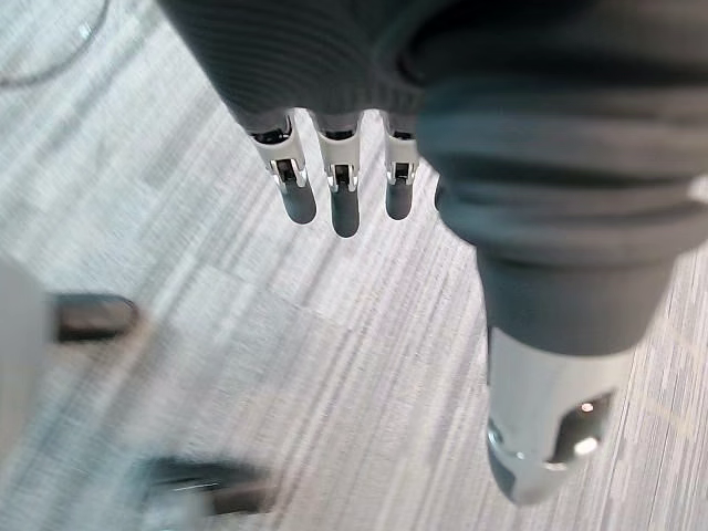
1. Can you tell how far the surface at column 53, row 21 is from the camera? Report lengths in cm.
The depth is 45.0 cm.
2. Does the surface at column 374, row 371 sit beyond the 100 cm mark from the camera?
No
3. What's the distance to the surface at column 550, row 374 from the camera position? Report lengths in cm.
Around 5.5 cm.
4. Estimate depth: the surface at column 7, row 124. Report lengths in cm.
It's about 42.3 cm away.
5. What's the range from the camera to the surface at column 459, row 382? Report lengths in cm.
I'd estimate 71.8 cm.
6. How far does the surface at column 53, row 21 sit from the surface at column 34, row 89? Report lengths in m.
Around 0.103 m, point to point.
